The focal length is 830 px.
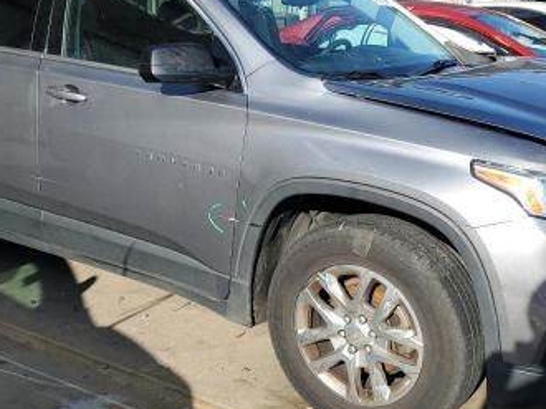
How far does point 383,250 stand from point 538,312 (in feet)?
1.79

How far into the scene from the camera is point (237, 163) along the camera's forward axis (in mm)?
3203

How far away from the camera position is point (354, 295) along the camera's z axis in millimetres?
3021

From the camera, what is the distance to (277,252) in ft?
11.0

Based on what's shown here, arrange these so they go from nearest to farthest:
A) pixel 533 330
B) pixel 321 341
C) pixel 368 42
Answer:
pixel 533 330
pixel 321 341
pixel 368 42

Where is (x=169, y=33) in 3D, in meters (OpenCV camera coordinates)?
(-0.44, -0.72, 3.49)

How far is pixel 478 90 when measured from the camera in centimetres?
321

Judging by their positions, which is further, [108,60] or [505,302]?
[108,60]

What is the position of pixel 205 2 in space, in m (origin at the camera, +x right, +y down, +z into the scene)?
(-0.28, -0.83, 3.39)

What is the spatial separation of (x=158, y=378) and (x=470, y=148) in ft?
5.58

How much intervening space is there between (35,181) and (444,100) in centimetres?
194

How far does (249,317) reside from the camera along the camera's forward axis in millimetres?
3351

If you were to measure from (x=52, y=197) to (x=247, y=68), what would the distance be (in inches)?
46.8

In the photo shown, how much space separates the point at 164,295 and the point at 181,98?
1.51 m

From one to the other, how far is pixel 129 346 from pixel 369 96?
5.58ft

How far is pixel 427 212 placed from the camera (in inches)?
110

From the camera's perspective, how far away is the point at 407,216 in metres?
2.95

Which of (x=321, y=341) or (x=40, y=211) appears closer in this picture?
(x=321, y=341)

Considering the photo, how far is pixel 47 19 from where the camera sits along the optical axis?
3866mm

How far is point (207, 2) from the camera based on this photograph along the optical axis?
11.1 feet

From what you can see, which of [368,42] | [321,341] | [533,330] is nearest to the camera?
[533,330]

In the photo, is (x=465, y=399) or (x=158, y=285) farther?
(x=158, y=285)

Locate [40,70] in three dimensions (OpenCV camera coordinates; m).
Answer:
(-1.07, -0.62, 3.80)
